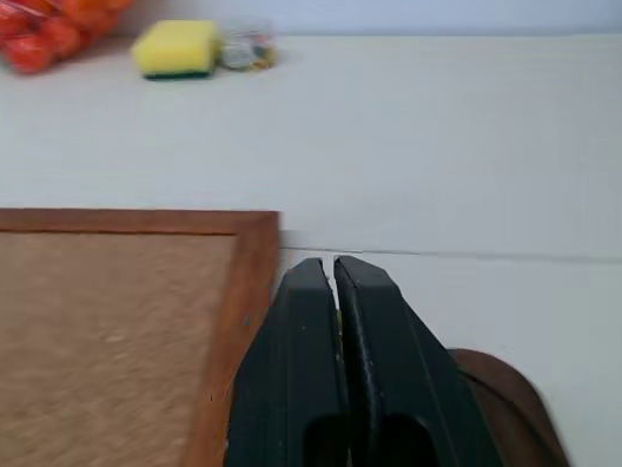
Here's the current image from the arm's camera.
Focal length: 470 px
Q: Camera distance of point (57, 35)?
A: Around 44.0 centimeters.
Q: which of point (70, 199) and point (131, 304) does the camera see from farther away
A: Farther: point (70, 199)
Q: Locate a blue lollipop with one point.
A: There isn't a blue lollipop in this view.
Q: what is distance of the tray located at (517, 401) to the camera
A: Roughly 14.5 centimeters.
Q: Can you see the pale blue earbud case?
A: no
